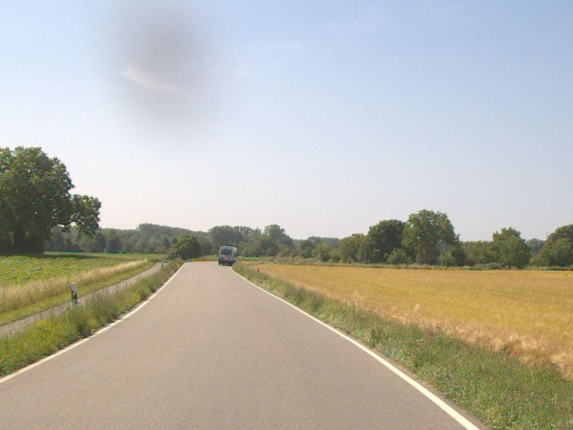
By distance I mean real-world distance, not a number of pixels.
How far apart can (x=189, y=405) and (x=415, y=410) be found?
8.49 feet

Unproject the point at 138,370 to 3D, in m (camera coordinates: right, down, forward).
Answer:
(-2.26, 2.28, 15.26)

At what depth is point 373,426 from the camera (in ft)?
32.1

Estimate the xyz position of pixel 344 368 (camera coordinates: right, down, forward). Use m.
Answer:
(0.93, 2.33, 15.71)

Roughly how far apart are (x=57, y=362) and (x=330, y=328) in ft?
33.9

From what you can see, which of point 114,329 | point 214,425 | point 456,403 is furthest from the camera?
point 114,329

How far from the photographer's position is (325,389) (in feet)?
42.0

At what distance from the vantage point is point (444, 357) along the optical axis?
49.3 feet

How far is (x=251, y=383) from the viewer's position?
44.2ft

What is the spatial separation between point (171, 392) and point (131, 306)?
20.7 meters

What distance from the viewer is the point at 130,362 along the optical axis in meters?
16.7

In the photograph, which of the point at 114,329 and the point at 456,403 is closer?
the point at 456,403

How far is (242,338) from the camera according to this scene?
2169 cm

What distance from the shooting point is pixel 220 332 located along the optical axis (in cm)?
2354

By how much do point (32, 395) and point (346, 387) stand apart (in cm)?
400

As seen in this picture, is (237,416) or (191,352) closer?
(237,416)

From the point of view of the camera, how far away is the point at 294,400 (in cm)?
1166

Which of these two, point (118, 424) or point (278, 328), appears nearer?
point (118, 424)

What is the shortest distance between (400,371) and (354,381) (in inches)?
58.7

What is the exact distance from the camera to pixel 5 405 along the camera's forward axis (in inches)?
462

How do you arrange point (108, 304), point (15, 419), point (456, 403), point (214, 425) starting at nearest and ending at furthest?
point (214, 425)
point (15, 419)
point (456, 403)
point (108, 304)

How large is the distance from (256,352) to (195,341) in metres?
2.70

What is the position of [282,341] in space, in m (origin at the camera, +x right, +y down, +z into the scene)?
(-0.08, 2.55, 21.05)
